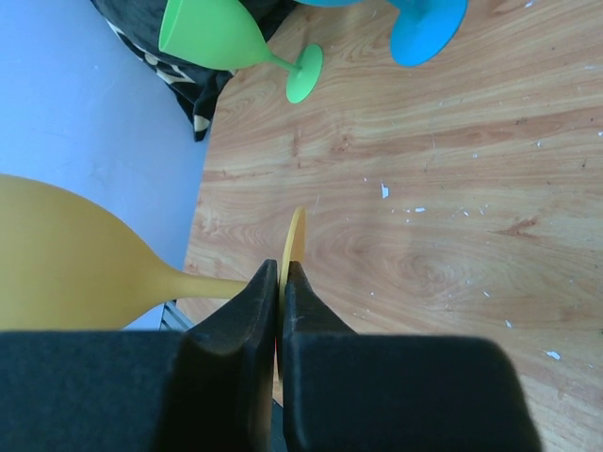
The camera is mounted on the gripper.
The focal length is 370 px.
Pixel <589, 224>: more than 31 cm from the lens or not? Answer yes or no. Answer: No.
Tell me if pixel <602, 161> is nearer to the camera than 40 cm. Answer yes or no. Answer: Yes.
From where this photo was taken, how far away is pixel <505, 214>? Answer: About 22.6 cm.
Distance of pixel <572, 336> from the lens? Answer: About 18.6 cm.
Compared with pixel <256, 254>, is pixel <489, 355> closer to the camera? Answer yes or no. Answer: Yes.
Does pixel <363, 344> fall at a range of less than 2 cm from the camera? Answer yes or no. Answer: No.
